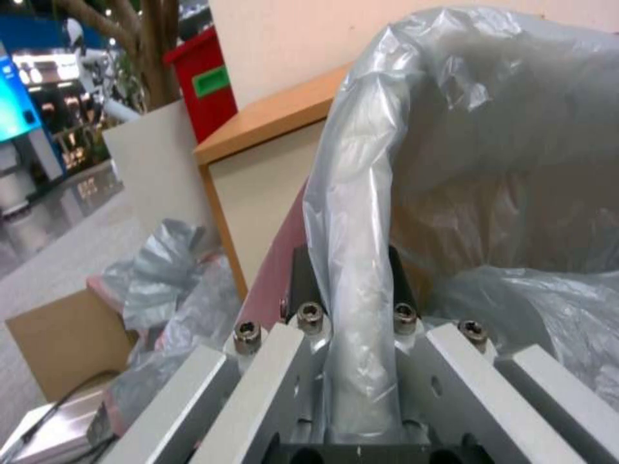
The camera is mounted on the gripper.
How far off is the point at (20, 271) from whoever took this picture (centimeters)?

211.5 cm

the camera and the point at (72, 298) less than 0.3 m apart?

no

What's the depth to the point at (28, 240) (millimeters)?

2839 mm

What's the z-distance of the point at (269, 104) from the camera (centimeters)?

48.8 cm

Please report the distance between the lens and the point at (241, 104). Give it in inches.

25.7 in

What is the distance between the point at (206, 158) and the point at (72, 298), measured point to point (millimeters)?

684 mm

